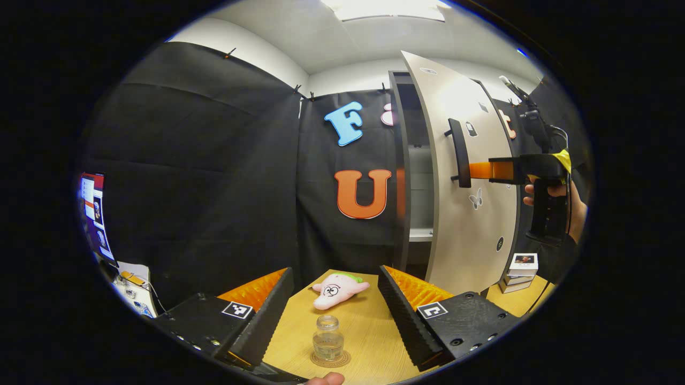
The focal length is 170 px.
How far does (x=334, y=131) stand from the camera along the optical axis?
1.021 metres

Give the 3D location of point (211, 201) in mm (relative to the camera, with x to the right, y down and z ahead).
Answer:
(-588, 43, 617)

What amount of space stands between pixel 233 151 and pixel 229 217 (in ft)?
1.184

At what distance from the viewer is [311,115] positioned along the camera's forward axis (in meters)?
1.064

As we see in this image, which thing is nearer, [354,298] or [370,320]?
[370,320]

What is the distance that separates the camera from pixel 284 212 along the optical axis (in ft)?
3.018

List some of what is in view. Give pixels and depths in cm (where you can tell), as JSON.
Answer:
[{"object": "pink plush star", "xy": [338, 289], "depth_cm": 51.2}, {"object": "small clear bottle", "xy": [327, 338]}, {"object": "round brown coaster", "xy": [343, 359]}, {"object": "dark door handle", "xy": [458, 152]}, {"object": "shelf", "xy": [420, 233]}, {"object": "lit monitor", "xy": [93, 214]}]

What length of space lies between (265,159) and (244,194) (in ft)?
0.799

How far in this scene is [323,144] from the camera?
1.025 m

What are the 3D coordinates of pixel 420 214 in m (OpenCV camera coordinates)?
(0.320, 0.095, 0.634)

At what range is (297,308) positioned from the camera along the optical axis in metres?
0.478

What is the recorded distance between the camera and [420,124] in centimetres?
66.1

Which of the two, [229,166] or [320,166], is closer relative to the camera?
[229,166]

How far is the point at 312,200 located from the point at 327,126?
0.550 metres

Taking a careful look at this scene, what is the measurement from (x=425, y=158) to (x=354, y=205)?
1.518 feet

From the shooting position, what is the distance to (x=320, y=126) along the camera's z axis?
1.048 m

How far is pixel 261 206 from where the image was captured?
32.21 inches

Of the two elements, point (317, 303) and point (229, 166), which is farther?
point (229, 166)
